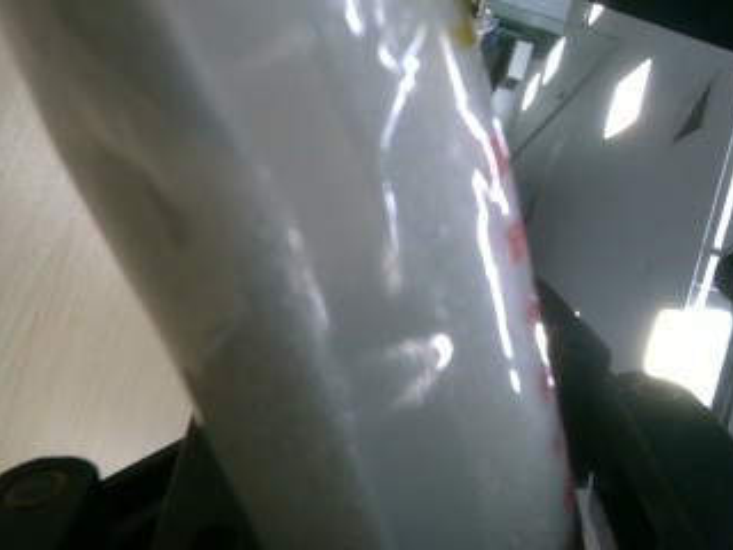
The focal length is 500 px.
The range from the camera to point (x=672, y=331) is 1072 mm.
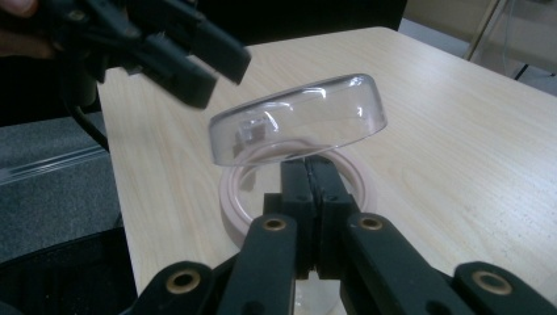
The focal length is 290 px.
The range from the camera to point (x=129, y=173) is 267 mm.
